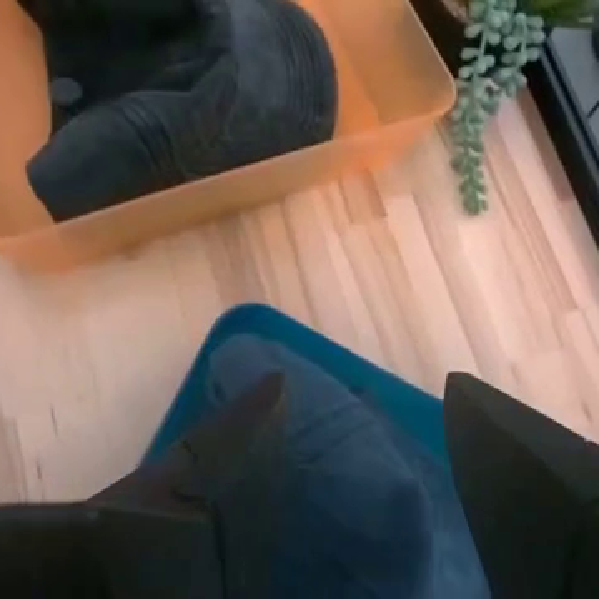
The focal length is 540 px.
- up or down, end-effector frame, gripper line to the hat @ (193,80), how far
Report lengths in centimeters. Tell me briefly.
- Jog 6.5 centimeters up.
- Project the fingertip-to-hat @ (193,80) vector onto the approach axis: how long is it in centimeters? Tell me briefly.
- Around 18.0 centimeters forward.
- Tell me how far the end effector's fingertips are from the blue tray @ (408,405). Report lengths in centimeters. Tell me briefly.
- Something like 14.6 centimeters.
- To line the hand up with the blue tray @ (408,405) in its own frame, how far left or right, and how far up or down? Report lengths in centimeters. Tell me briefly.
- Go 2.9 centimeters right and 7.7 centimeters down.
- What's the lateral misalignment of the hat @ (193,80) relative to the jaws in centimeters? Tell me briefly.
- 7.2 centimeters left, approximately.
